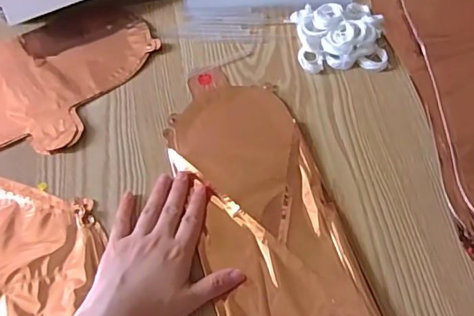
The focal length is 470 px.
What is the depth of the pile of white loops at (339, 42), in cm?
52.1
